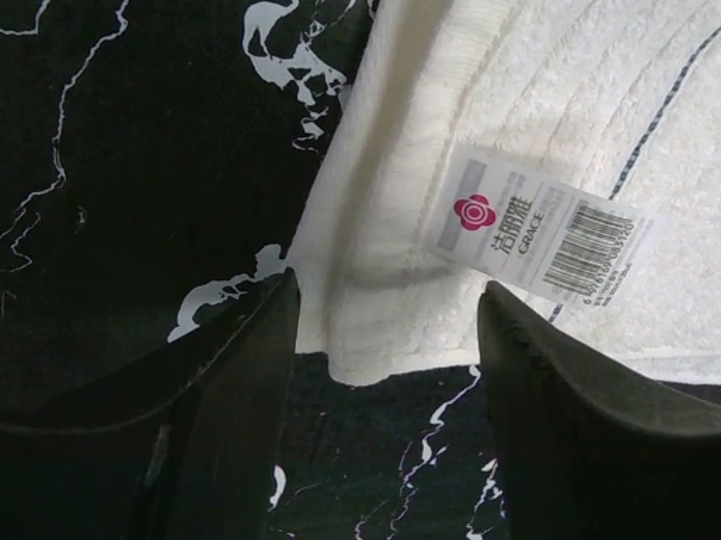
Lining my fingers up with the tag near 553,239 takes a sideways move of 4.0 cm right.
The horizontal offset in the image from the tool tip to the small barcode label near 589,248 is 4.9 cm right.
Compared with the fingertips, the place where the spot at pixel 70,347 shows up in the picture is lower.
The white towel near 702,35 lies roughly 10.0 cm from the fingertips.
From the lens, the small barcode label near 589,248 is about 14.3 cm away.
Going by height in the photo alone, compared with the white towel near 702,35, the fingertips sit lower.
